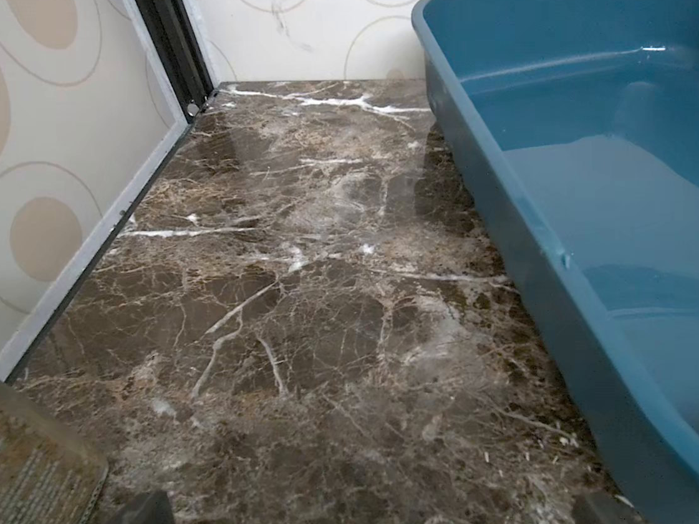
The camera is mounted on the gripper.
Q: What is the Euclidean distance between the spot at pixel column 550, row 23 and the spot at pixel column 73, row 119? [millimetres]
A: 380
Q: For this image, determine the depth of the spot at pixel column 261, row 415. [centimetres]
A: 19.3
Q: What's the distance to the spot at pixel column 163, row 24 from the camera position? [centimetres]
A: 40.4
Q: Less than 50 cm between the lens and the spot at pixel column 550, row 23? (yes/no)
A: yes
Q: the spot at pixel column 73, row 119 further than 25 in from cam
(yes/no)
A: no
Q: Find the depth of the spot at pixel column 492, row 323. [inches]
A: 8.2
